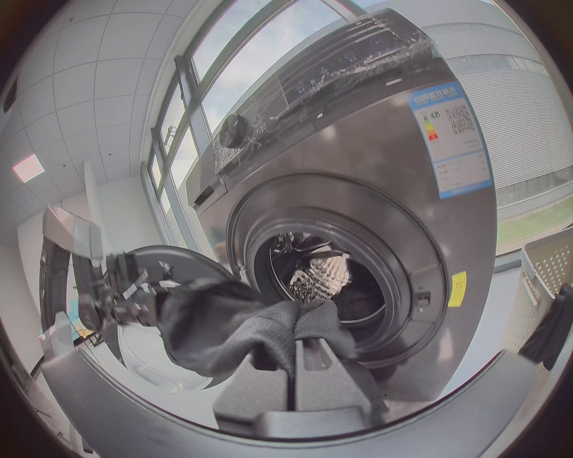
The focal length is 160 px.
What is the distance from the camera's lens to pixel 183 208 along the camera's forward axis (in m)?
2.143

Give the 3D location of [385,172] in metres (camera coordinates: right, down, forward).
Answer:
(0.103, -0.059, 0.140)

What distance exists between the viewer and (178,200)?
2.183 metres

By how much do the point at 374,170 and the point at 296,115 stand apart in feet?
0.367

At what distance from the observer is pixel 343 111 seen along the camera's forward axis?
13.7cm

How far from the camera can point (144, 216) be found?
2571 mm

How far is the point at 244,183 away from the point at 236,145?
0.218 ft

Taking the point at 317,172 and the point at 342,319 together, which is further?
the point at 342,319

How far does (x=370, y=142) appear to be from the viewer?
0.137 m

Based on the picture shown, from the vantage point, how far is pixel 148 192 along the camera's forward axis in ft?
8.366

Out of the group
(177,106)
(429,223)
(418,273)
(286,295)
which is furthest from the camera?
(177,106)

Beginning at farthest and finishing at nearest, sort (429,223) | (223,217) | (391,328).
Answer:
(223,217)
(391,328)
(429,223)

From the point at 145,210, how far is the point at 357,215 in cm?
397.6

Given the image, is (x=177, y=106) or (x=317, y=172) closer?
(x=317, y=172)

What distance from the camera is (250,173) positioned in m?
0.242

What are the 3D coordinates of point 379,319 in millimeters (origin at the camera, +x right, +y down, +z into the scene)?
(193, 191, 267)

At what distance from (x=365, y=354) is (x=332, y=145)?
39.5 centimetres

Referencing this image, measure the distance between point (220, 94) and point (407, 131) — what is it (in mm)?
1618

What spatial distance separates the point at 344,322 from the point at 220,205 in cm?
41.8

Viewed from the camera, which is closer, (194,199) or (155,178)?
(194,199)

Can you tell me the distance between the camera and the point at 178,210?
7.153ft

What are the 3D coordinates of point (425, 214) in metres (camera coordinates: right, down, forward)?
(0.145, -0.015, 0.130)

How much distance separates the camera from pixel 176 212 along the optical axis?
2.158m
